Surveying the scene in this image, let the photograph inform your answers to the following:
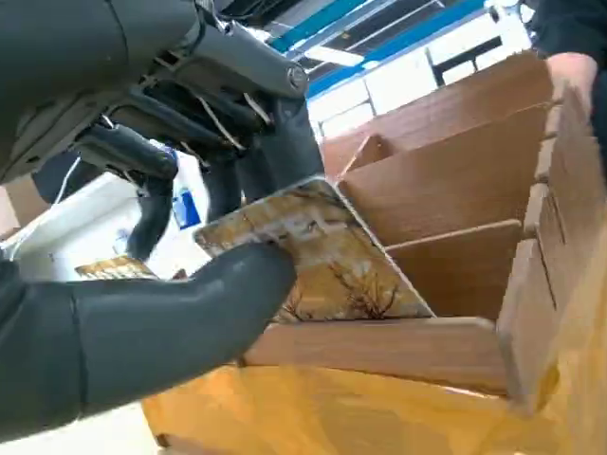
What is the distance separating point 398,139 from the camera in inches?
11.10

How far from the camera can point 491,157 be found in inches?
8.40

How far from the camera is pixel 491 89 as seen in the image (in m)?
0.244

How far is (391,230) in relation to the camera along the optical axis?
25.3cm

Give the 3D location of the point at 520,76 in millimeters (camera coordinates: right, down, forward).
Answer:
(118, -83, 235)

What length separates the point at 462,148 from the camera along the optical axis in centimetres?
21.8

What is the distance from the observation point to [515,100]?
239mm

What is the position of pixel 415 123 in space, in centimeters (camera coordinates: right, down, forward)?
(7.2, -6.7, 27.2)

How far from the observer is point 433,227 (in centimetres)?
24.1

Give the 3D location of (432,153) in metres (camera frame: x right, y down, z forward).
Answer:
(0.068, -0.040, 0.225)

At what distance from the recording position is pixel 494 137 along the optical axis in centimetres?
20.9

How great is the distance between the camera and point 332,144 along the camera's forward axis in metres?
0.308
